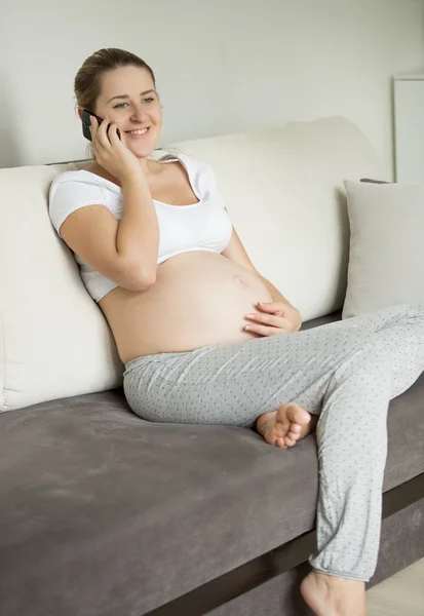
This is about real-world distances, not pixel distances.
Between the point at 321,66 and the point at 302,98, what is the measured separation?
180mm

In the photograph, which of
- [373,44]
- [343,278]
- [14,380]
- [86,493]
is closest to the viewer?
[86,493]

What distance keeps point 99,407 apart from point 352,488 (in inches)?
24.4

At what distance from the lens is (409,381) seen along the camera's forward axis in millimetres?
1980

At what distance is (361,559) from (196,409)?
1.42 feet

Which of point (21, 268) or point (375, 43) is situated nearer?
point (21, 268)

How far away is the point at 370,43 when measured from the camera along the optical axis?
13.4 feet

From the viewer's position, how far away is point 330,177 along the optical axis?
2.83m

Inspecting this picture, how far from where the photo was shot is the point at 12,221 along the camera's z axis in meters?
2.10

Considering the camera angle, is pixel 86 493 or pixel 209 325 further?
pixel 209 325

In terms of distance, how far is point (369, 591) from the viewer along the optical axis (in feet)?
6.70

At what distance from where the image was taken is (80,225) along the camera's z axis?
206cm

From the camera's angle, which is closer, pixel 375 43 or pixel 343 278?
pixel 343 278

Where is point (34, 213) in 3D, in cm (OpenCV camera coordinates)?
(-38, -20, 214)

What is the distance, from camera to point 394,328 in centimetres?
201

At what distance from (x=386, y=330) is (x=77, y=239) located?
66 centimetres

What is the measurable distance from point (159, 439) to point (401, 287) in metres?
1.02

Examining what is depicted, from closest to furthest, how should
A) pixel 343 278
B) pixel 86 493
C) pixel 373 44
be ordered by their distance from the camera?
pixel 86 493
pixel 343 278
pixel 373 44

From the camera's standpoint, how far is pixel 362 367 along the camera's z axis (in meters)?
1.79

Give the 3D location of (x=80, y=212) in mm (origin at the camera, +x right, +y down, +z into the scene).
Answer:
(-273, -200, 2076)

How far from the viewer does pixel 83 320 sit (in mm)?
2146

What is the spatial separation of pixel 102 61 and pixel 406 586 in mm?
1316

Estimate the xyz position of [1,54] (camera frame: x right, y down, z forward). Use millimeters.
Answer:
(-565, -679, 2680)
